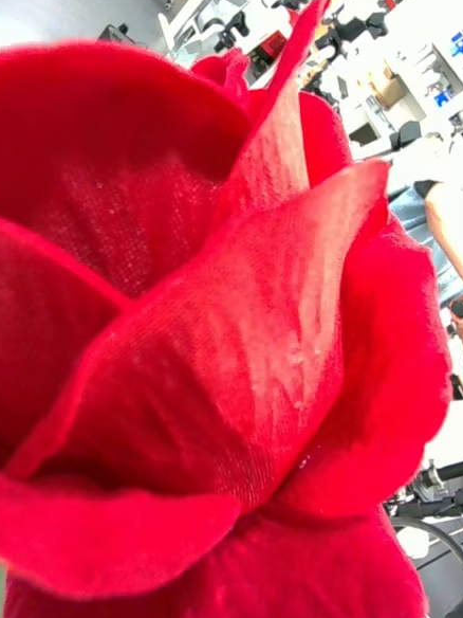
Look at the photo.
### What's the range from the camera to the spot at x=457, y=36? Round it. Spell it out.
twelve feet

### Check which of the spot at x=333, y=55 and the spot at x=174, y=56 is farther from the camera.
the spot at x=333, y=55

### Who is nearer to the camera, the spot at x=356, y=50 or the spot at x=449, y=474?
the spot at x=449, y=474

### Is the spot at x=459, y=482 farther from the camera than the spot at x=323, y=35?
nope

